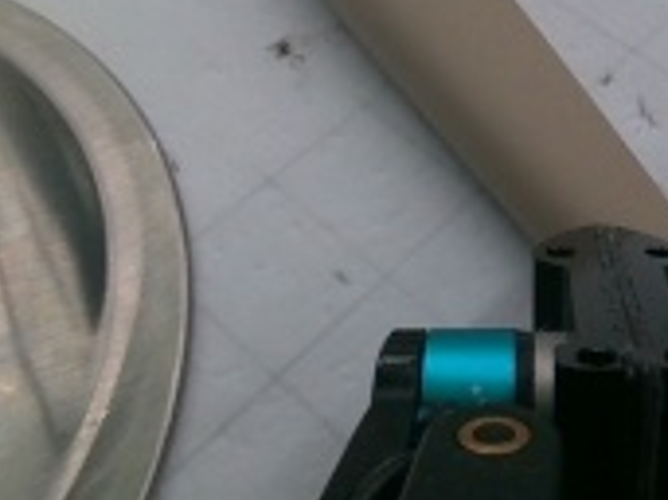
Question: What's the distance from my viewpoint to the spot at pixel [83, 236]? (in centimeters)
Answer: 12.5 centimeters

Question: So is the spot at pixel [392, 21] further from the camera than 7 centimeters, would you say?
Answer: yep

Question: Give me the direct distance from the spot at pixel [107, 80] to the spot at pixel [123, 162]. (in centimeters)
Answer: 1.8 centimeters

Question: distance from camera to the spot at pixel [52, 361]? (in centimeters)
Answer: 11.5 centimeters

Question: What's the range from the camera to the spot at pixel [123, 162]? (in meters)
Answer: 0.132 meters

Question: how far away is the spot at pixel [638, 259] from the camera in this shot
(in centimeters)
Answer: 8.4 centimeters

